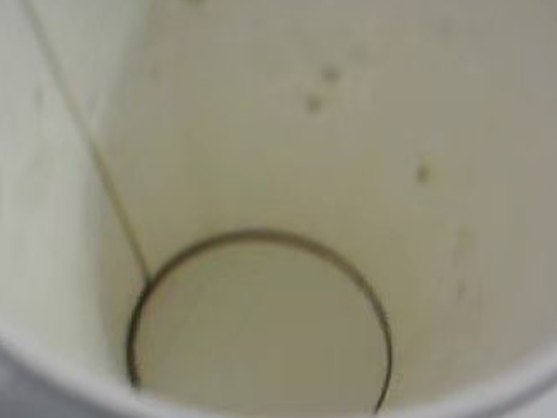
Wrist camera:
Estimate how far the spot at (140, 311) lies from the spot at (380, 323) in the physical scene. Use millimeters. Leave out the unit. 63
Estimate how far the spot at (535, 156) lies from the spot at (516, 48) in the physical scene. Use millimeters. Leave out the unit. 19
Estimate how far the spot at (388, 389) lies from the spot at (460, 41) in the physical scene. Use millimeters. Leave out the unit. 98
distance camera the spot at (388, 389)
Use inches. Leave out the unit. 8.7
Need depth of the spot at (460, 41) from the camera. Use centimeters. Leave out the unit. 16.1
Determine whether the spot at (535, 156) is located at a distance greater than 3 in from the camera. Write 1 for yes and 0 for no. 1
